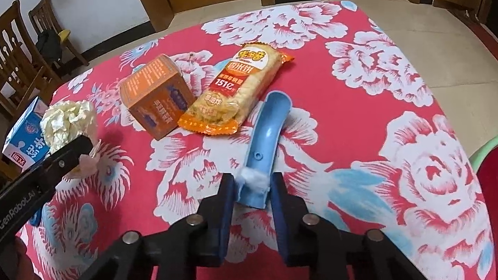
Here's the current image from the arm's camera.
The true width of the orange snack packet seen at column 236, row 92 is 0.040 m.
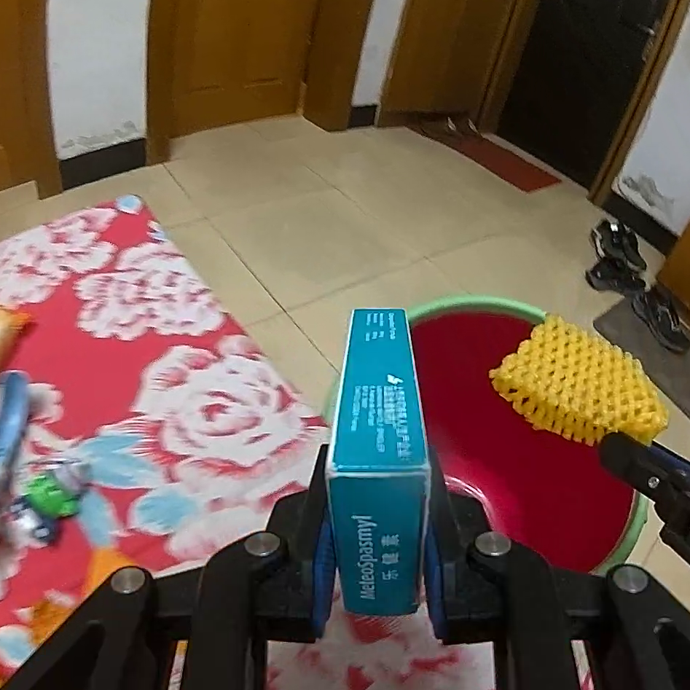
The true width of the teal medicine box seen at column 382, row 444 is 0.019 m.
